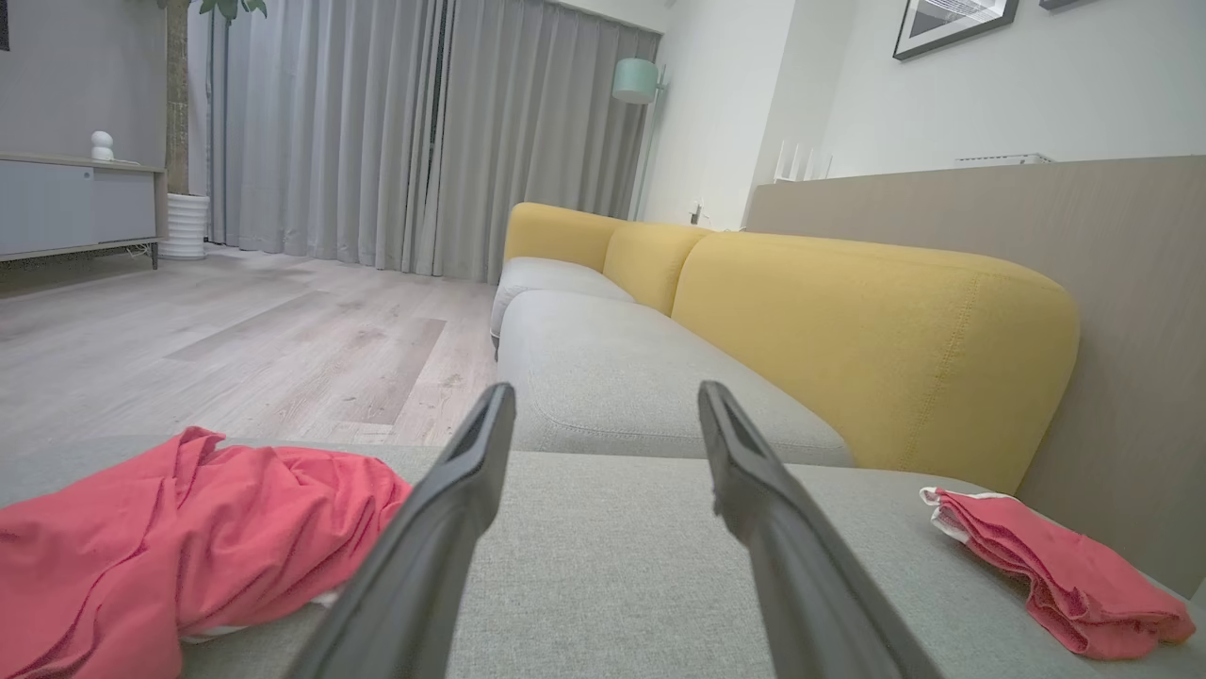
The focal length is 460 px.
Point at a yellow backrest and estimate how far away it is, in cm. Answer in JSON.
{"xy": [919, 340], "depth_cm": 73.9}
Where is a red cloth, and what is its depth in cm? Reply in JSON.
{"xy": [199, 538], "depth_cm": 18.3}
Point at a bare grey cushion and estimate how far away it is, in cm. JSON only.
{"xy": [605, 366], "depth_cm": 81.8}
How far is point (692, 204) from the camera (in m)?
2.44
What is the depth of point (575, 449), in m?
0.63
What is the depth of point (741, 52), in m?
2.09
